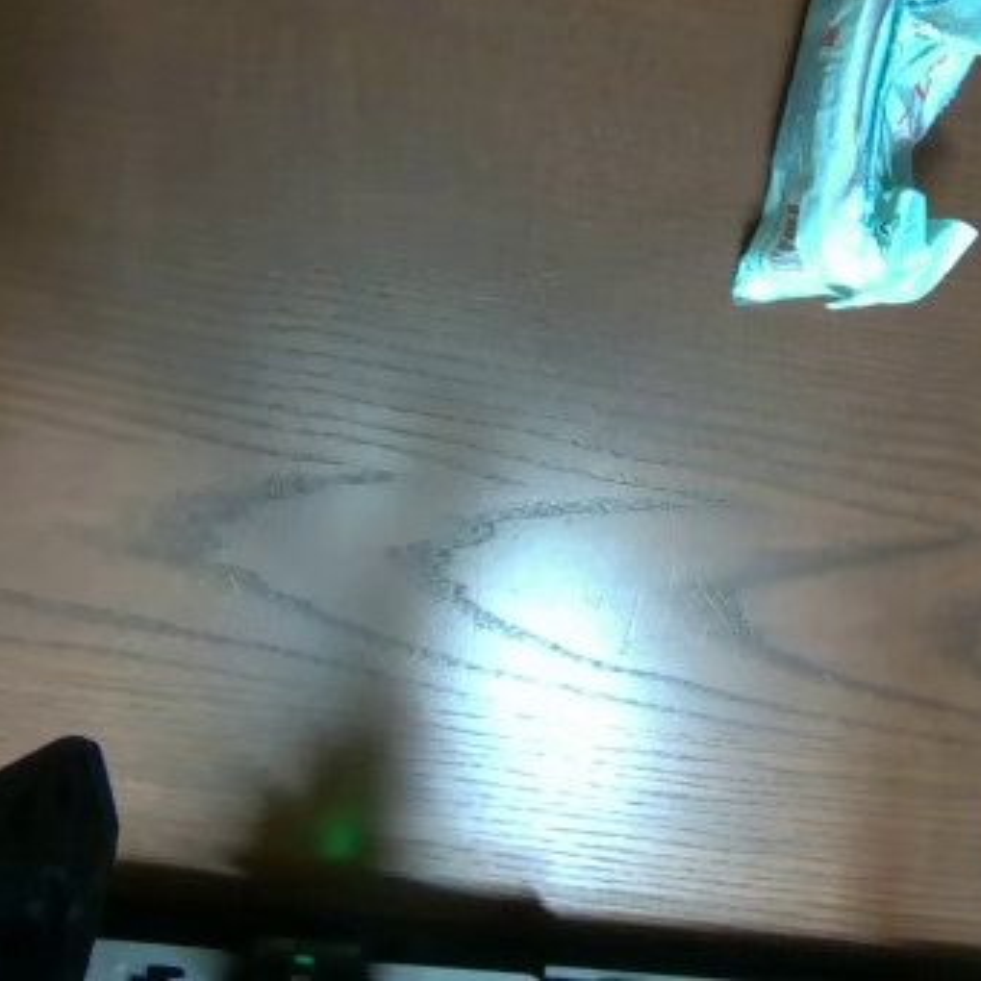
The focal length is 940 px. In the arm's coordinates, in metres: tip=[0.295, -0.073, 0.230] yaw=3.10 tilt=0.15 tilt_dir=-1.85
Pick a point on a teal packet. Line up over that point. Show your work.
Teal packet: pixel (913, 12)
Where the gripper would land: (528, 348)
Gap right in the image ≈ 0.101 m
Gap up in the image ≈ 0.100 m
Image right, in the arm's axes = (cos(yaw), sin(yaw)) = (cos(3.10), sin(3.10)) = (-0.999, 0.042)
Image up, in the arm's axes = (-sin(yaw), cos(yaw)) = (-0.042, -0.999)
Move = gap right * image right + gap up * image up = 0.101 * (-0.999, 0.042) + 0.100 * (-0.042, -0.999) = (-0.105, -0.096) m
Goal = tip + move = (0.295, -0.073) + (-0.105, -0.096) = (0.190, -0.169) m
Distance to move = sqrt((-0.105)^2 + (-0.096)^2) = 0.142 m
Lined up before the move (within 0.02 m)? 0.142 >= 0.02, so no
